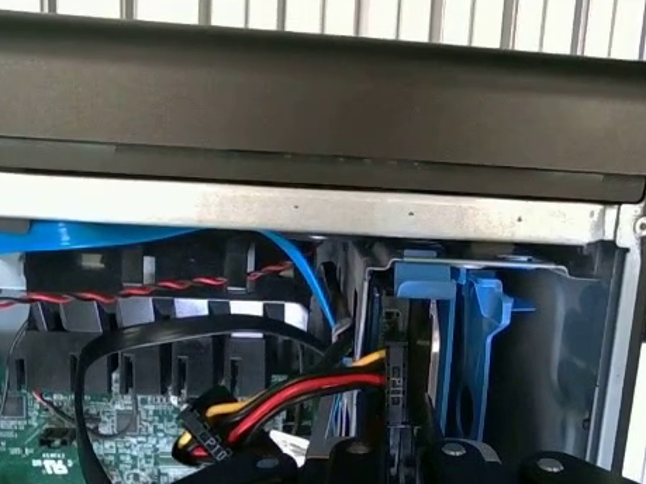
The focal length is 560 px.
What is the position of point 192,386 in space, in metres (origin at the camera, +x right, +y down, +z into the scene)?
(-0.051, 0.057, 0.219)

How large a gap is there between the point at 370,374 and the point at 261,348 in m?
0.077

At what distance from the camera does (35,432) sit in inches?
11.76

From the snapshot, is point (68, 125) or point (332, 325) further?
point (332, 325)

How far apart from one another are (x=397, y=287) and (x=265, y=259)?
0.223 feet

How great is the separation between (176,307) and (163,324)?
0.020 meters

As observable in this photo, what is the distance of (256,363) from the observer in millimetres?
219

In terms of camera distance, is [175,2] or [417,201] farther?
[175,2]

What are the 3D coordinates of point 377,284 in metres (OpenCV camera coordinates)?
(0.016, 0.012, 0.158)

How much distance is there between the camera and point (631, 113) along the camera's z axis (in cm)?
13.5

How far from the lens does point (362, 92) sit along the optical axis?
13.2 centimetres

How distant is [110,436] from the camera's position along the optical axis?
11.63 inches

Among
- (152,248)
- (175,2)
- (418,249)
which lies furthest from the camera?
(175,2)

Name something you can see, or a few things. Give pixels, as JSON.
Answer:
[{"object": "disk", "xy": [407, 398]}]

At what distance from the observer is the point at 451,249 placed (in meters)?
0.159

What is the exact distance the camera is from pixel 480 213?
0.137 meters

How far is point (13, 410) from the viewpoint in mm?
296

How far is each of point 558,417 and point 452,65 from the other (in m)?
0.123
